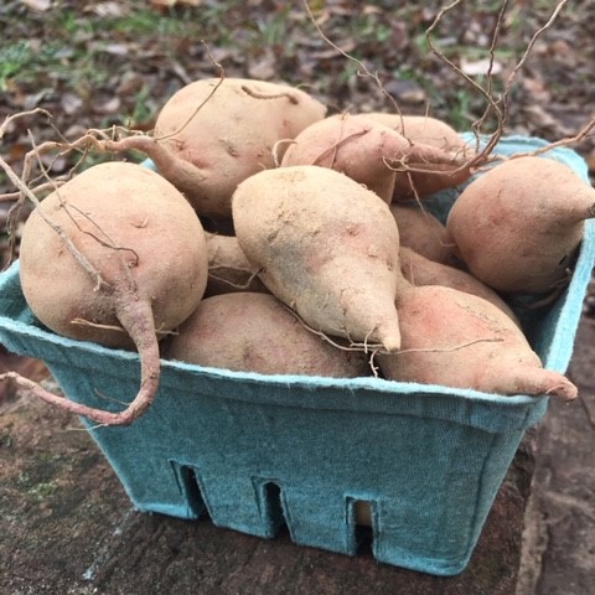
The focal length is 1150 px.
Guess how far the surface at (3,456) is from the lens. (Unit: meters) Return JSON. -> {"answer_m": 0.401}
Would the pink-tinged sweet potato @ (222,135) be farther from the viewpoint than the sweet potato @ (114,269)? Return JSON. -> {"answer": true}
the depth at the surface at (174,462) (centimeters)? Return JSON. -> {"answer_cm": 35.0}
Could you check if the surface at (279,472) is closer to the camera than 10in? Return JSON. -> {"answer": false}
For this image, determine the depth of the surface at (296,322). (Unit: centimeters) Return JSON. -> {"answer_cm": 32.3}
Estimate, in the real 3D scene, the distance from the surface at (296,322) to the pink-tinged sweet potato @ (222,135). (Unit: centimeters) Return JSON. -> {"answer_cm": 7.5}
